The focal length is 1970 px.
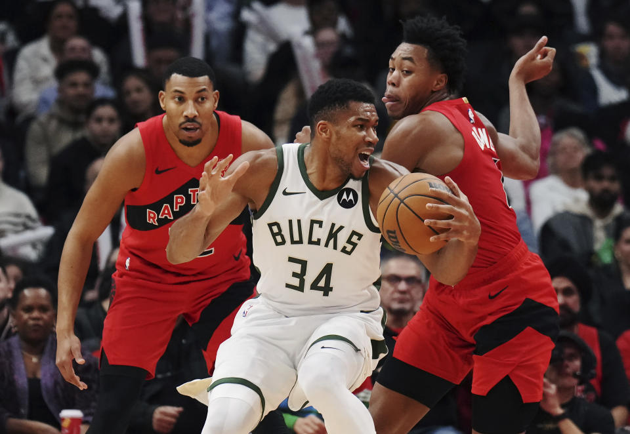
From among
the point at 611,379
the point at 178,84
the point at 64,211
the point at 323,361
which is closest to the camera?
the point at 323,361

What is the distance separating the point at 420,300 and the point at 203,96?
4.07 metres

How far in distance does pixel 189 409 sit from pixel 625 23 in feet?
33.5

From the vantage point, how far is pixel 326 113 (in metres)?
8.86

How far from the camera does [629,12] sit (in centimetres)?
2184

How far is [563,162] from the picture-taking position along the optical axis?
1837 cm

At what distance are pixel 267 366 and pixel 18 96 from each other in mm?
11922

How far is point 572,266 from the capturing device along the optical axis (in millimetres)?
14672

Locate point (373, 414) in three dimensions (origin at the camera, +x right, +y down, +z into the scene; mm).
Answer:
(284, 964, 9648)

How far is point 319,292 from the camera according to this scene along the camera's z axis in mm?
8883

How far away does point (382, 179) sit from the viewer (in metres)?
8.87

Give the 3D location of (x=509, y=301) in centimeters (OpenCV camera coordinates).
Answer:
(92, 40, 930)

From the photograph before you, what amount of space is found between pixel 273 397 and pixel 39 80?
1187 centimetres

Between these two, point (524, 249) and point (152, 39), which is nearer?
point (524, 249)

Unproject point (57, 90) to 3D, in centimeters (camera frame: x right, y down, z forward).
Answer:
(-250, -123, 1916)

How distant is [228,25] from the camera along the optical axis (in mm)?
21187

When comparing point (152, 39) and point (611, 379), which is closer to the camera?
point (611, 379)

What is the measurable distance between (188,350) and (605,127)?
8185 mm

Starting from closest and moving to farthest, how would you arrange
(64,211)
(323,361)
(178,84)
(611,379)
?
(323,361) → (178,84) → (611,379) → (64,211)

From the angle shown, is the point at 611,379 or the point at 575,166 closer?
the point at 611,379

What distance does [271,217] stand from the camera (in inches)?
350

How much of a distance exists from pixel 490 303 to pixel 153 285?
1.92 meters

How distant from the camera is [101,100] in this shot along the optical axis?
58.2ft
